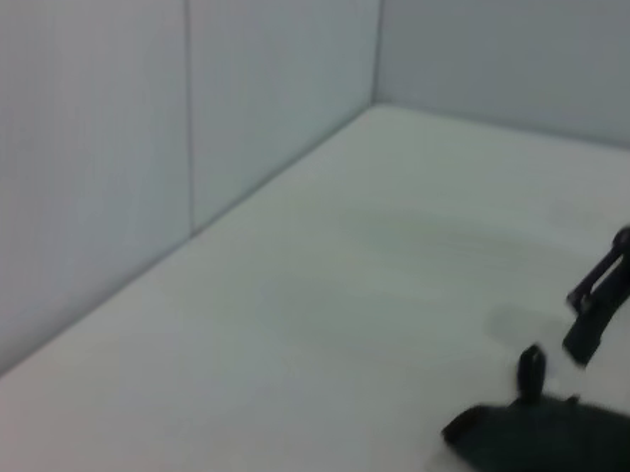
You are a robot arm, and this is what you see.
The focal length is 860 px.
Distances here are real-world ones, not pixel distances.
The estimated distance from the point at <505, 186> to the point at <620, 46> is 20 cm.
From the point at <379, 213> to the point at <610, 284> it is 29 cm.
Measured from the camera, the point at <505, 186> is 83 cm away.
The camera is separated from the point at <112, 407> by 52 cm.
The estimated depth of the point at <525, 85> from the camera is 94 cm.
